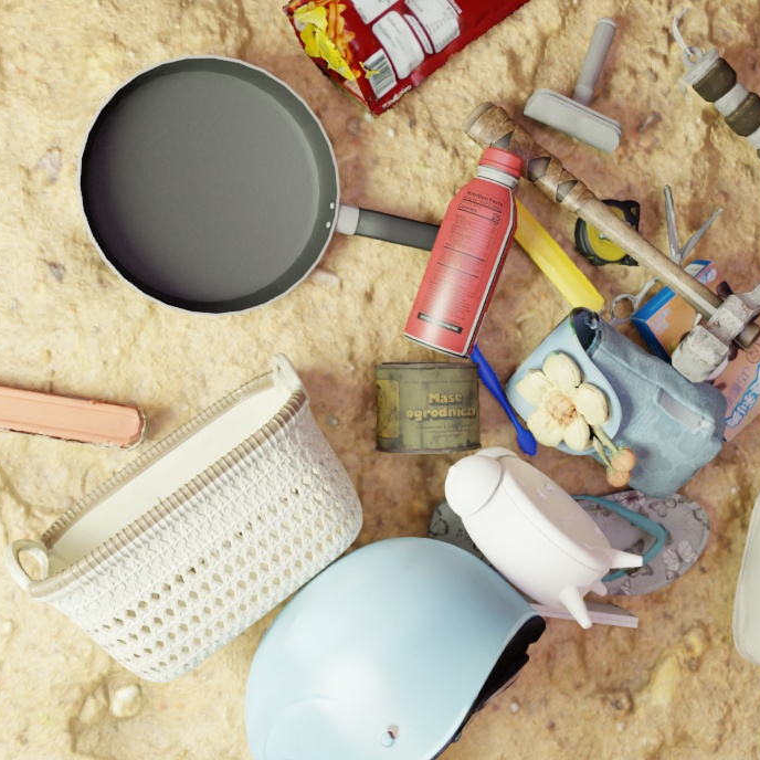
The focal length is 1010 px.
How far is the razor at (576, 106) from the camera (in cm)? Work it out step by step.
Edge pixels: (605, 18), (605, 153)
Real size across the view: about 12.3 cm
Size in the image = 153 - 18 = 135 px
Depth = focal length * real size / size in the image = 1010 * 12.3 / 135 = 92.0 cm
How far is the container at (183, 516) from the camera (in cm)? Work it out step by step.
Edge pixels: (23, 591), (305, 390)
Real size across the view: about 26.6 cm
Size in the image = sqrt((305 - 23)^2 + (591 - 390)^2) = 346 px
Depth = focal length * real size / size in the image = 1010 * 26.6 / 346 = 77.6 cm
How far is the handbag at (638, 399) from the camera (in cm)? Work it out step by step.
Edge pixels: (536, 347), (712, 460)
Real size across the view: about 18.1 cm
Size in the image = sqrt((712 - 536)^2 + (460 - 347)^2) = 209 px
Depth = focal length * real size / size in the image = 1010 * 18.1 / 209 = 87.5 cm
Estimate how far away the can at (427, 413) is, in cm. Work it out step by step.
Edge pixels: (375, 408), (479, 408)
Real size across the view: about 8.8 cm
Size in the image = 479 - 375 = 104 px
Depth = focal length * real size / size in the image = 1010 * 8.8 / 104 = 85.5 cm
